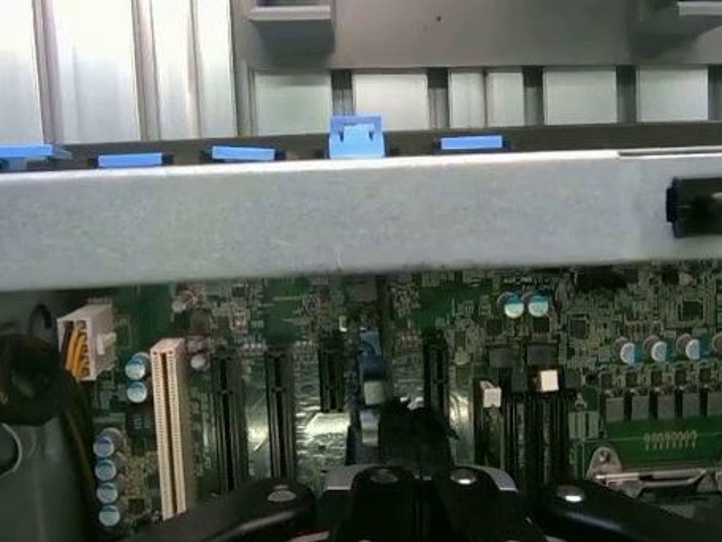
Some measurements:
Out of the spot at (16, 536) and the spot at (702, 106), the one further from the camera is the spot at (702, 106).
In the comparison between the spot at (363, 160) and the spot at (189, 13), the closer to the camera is the spot at (363, 160).
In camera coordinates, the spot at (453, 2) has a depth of 245 mm.
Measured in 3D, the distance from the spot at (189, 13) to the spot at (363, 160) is 198 mm.
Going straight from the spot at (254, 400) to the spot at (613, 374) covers 143 mm.
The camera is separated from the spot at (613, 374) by 249 mm.
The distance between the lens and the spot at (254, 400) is 249 mm.
